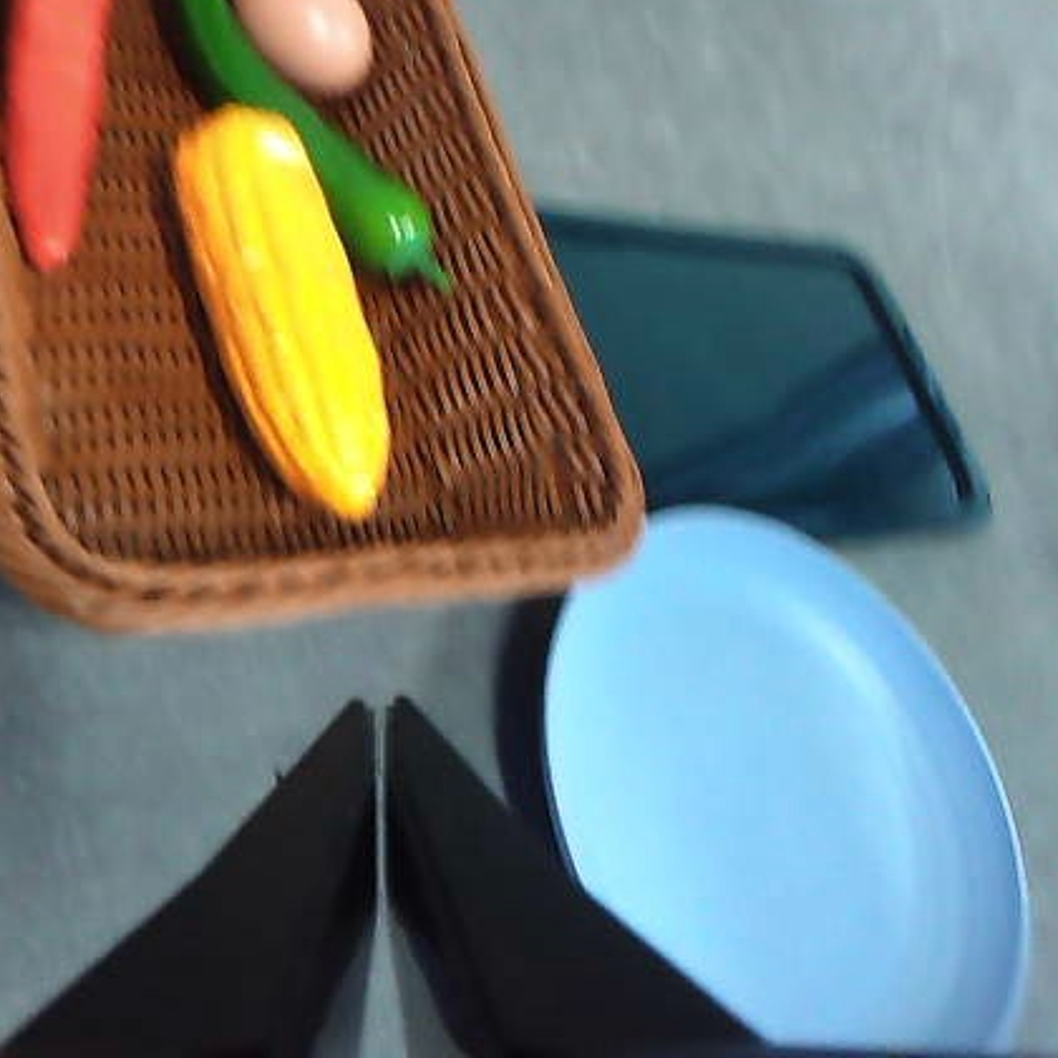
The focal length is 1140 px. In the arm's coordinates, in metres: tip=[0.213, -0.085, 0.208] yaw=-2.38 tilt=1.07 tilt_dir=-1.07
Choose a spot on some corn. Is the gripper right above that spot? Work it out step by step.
Corn: at (283, 306)
Going straight down, the gripper lands at: (26, 1050)
Gap right in the picture ≈ 0.025 m
Gap up in the picture ≈ 0.185 m
Picture right, in the arm's axes = (cos(yaw), sin(yaw)) = (cos(-2.38), sin(-2.38)) = (-0.724, -0.690)
Picture up, in the arm's axes = (-sin(yaw), cos(yaw)) = (0.690, -0.724)
Move = gap right · picture right + gap up · picture up = 0.025 · (-0.724, -0.690) + 0.185 · (0.690, -0.724) = (0.110, -0.151) m
Target = tip + move = (0.213, -0.085) + (0.110, -0.151) = (0.323, -0.236) m
Distance to move = √(0.110² + (-0.151)²) = 0.187 m
Lined up (within 0.02 m)? 0.187 ≥ 0.02, so no
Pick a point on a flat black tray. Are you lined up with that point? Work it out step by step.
Flat black tray: at (744, 369)
Going straight down, the gripper lands at: (26, 1050)
Gap right in the picture ≈ 0.259 m
Gap up in the picture ≈ 0.288 m
Picture right, in the arm's axes = (cos(yaw), sin(yaw)) = (cos(-2.38), sin(-2.38)) = (-0.724, -0.690)
Picture up, in the arm's axes = (-sin(yaw), cos(yaw)) = (0.690, -0.724)
Move = gap right · picture right + gap up · picture up = 0.259 · (-0.724, -0.690) + 0.288 · (0.690, -0.724) = (0.011, -0.387) m
Target = tip + move = (0.213, -0.085) + (0.011, -0.387) = (0.224, -0.472) m
Distance to move = √(0.011² + (-0.387)²) = 0.387 m
Lined up (within 0.02 m)? 0.387 ≥ 0.02, so no
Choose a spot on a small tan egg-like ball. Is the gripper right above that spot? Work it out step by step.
Small tan egg-like ball: at (303, 18)
Going straight down, the gripper lands at: (26, 1050)
Gap right in the picture ≈ 0.025 m
Gap up in the picture ≈ 0.327 m
Picture right, in the arm's axes = (cos(yaw), sin(yaw)) = (cos(-2.38), sin(-2.38)) = (-0.724, -0.690)
Picture up, in the arm's axes = (-sin(yaw), cos(yaw)) = (0.690, -0.724)
Move = gap right · picture right + gap up · picture up = 0.025 · (-0.724, -0.690) + 0.327 · (0.690, -0.724) = (0.208, -0.254) m
Target = tip + move = (0.213, -0.085) + (0.208, -0.254) = (0.421, -0.339) m
Distance to move = √(0.208² + (-0.254)²) = 0.328 m
Lined up (within 0.02 m)? 0.328 ≥ 0.02, so no
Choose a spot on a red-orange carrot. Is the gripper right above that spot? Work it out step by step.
Red-orange carrot: at (59, 28)
Going straight down, the gripper lands at: (26, 1050)
Gap right in the picture ≈ -0.054 m, after correcting for the viewing angle (in raw pixels, the point is right of the landing spot)
Gap up in the picture ≈ 0.265 m
Picture right, in the arm's axes = (cos(yaw), sin(yaw)) = (cos(-2.38), sin(-2.38)) = (-0.724, -0.690)
Picture up, in the arm's axes = (-sin(yaw), cos(yaw)) = (0.690, -0.724)
Move = gap right · picture right + gap up · picture up = -0.054 · (-0.724, -0.690) + 0.265 · (0.690, -0.724) = (0.222, -0.155) m
Target = tip + move = (0.213, -0.085) + (0.222, -0.155) = (0.435, -0.240) m
Distance to move = √(0.222² + (-0.155)²) = 0.271 m
Lined up (within 0.02 m)? 0.271 ≥ 0.02, so no
